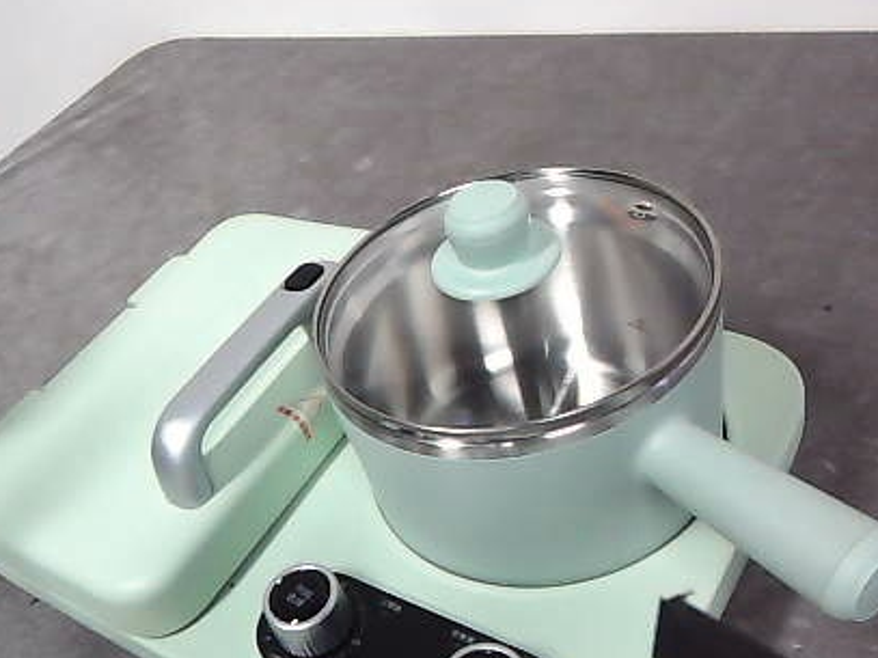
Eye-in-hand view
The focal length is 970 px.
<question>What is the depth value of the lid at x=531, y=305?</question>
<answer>37.2 centimeters or so.</answer>
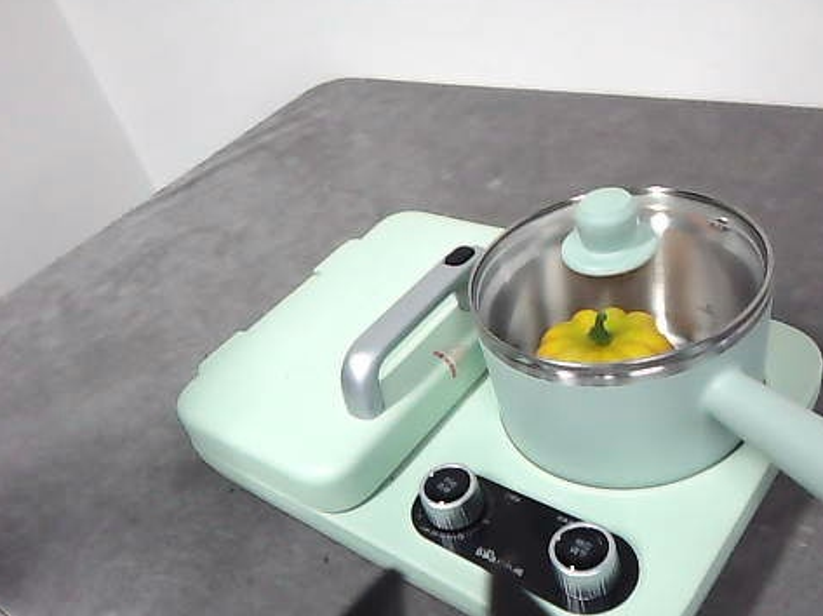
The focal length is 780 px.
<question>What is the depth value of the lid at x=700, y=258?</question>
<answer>42.4 centimeters or so.</answer>
